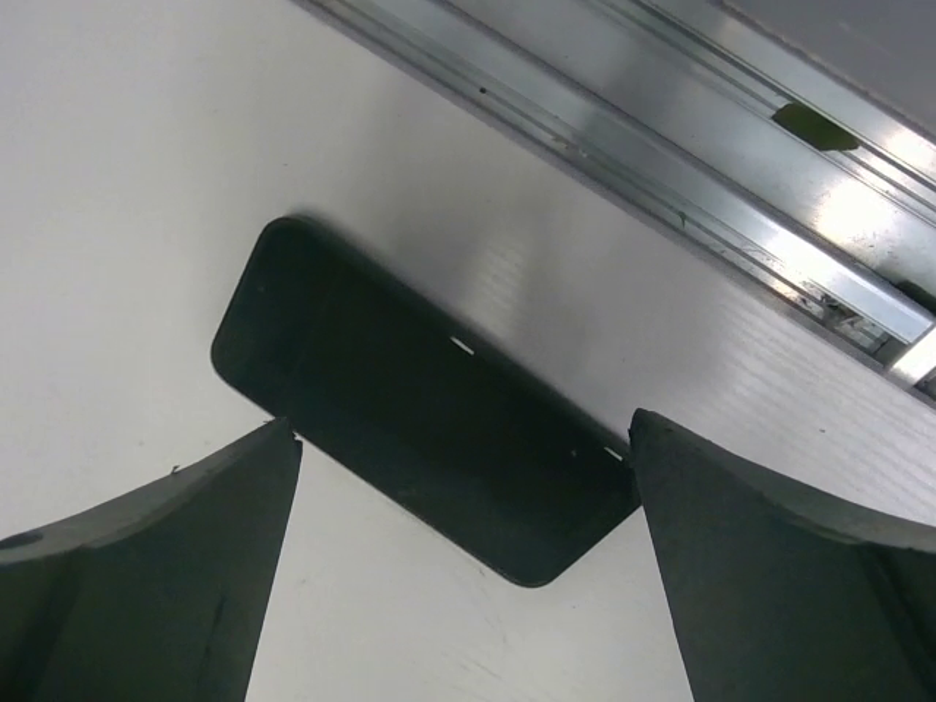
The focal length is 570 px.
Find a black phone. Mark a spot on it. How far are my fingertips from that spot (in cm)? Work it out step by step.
Where the fingertips would meet: at (464, 426), depth: about 14.9 cm
Black phone: at (388, 383), depth: about 18.7 cm
Ahead = object depth - fingertip depth = 18.7 - 14.9 = 3.8 cm
Right of the fingertips: about -2.5 cm
Down from the fingertips: about -0.9 cm
Distance = sqrt(ahead^2 + right^2 + down^2) = sqrt(3.8^2 + (-2.5)^2 + (-0.9)^2) = 4.6 cm
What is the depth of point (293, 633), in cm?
26.3
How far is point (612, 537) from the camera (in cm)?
19.6
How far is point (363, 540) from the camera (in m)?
0.227
